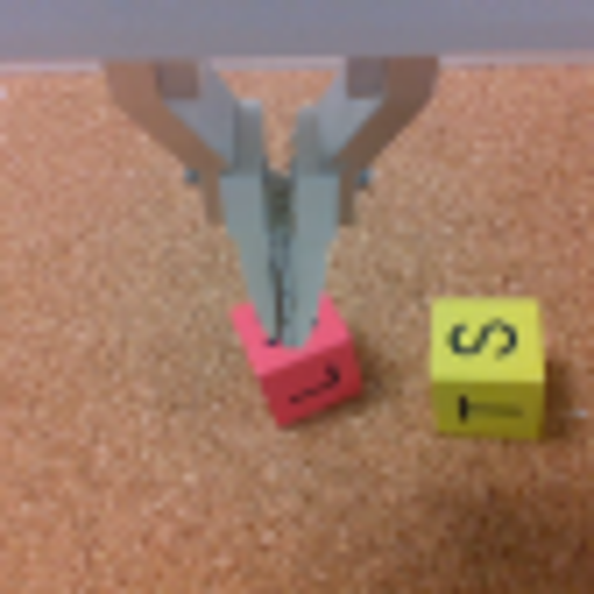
| depth margin the surface at x=17, y=279 over the surface at x=229, y=350 (millimetres) | 46 |
| farther from viewpoint the surface at x=180, y=491 vs the surface at x=166, y=159 | surface at x=166, y=159 |
| farther one between the surface at x=300, y=512 and the surface at x=10, y=293 | surface at x=10, y=293 |
| range the surface at x=166, y=159 to the surface at x=180, y=491 (millimetres) | 188 |
| range the surface at x=10, y=293 to the surface at x=17, y=279 (millimetres) | 8 |
| the surface at x=555, y=159 distance from lens (millimetres) | 338 |
